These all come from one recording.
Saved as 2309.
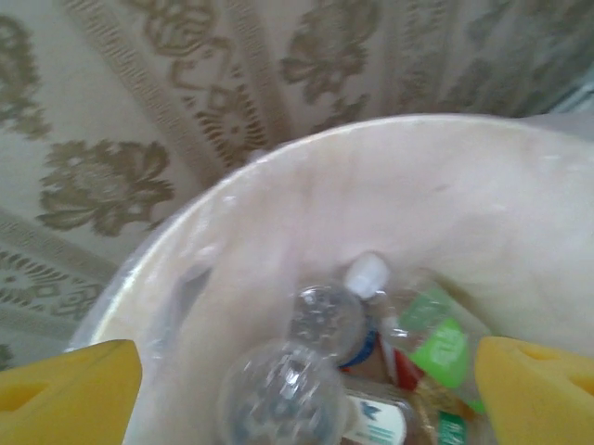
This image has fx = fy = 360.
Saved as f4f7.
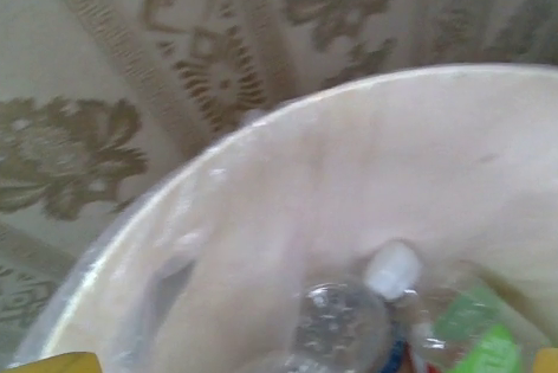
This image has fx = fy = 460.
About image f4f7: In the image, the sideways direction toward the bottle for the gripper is right.
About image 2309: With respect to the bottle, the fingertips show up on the left side of the frame.
